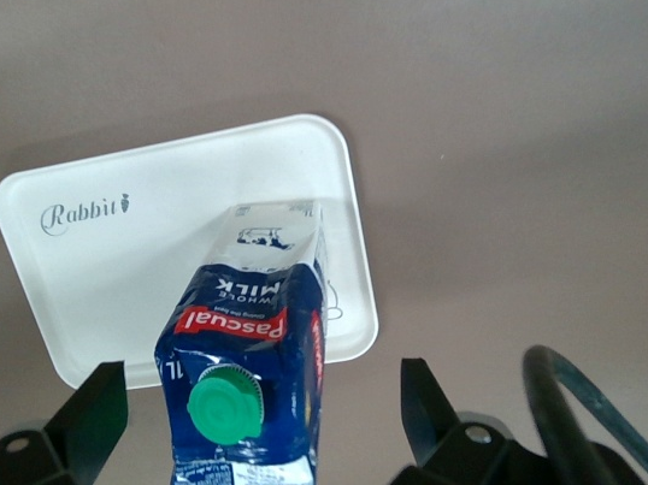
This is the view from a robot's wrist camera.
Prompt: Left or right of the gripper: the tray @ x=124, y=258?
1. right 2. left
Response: 2

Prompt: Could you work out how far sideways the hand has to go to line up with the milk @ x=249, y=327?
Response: left: 0.4 inches

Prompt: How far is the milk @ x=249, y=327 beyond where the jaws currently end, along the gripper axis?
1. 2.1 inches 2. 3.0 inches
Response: 1

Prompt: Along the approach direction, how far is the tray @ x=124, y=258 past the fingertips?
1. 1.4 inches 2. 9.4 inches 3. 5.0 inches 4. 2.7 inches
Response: 2

